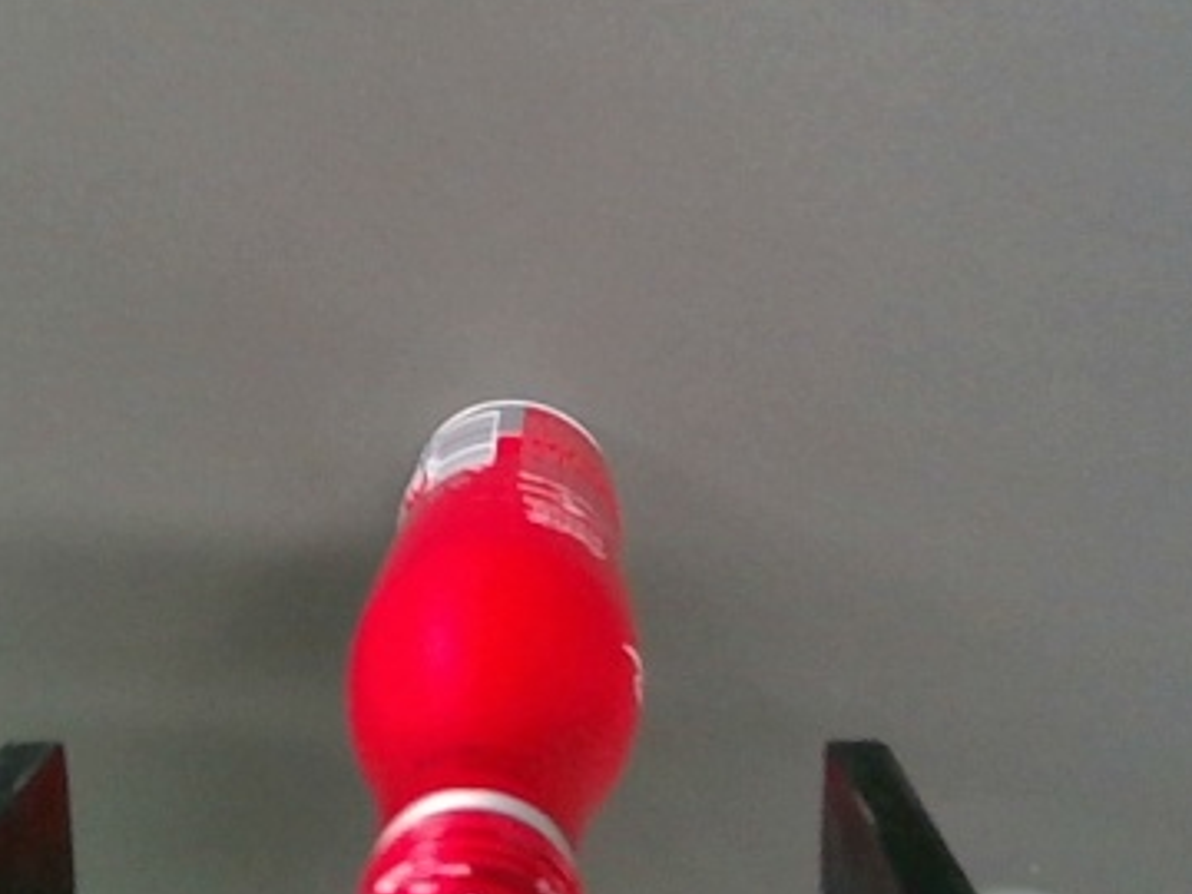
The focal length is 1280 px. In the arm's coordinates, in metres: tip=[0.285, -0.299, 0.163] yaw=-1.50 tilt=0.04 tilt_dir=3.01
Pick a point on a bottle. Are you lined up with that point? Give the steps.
Bottle: pixel (508, 700)
Going straight down, the gripper lands at: (458, 579)
Gap right in the image ~ 0.008 m
Gap up in the image ~ -0.010 m
Image right, in the arm's axes = (cos(yaw), sin(yaw)) = (cos(-1.50), sin(-1.50)) = (0.071, -0.997)
Image up, in the arm's axes = (-sin(yaw), cos(yaw)) = (0.997, 0.071)
Move = gap right * image right + gap up * image up = 0.008 * (0.071, -0.997) + (-0.010) * (0.997, 0.071) = (-0.009, -0.009) m
Target = tip + move = (0.285, -0.299) + (-0.009, -0.009) = (0.276, -0.308) m
Distance to move = sqrt((-0.009)**2 + (-0.009)**2) = 0.013 m
Lined up (within 0.02 m)? 0.013 < 0.02, so yes
